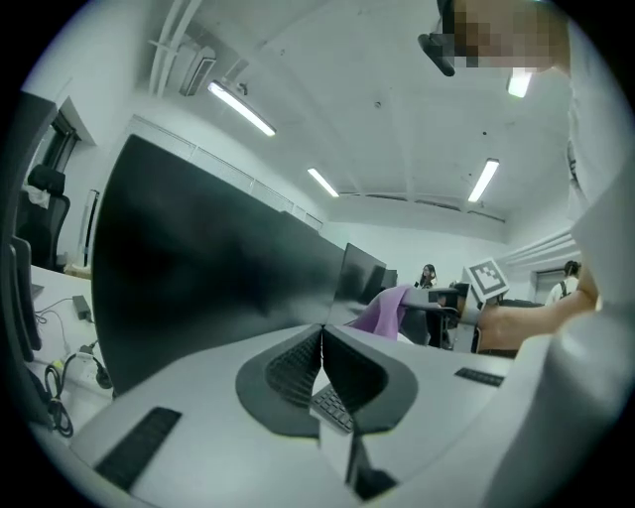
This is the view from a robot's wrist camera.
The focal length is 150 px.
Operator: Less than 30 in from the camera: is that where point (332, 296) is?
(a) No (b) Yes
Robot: b
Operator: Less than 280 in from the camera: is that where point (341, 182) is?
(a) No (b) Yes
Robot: b
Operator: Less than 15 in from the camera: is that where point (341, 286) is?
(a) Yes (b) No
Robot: b
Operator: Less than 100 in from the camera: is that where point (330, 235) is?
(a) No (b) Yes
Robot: a
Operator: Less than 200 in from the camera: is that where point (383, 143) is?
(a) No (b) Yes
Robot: b
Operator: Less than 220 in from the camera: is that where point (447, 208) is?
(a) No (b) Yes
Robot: b
